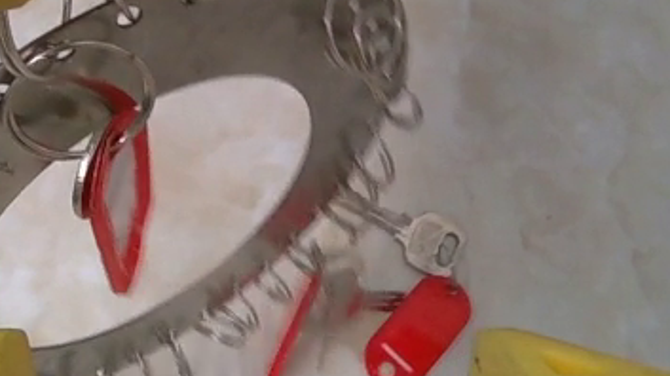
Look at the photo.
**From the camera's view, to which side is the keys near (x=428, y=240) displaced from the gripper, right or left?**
right

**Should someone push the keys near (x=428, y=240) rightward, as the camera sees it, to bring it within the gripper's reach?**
no

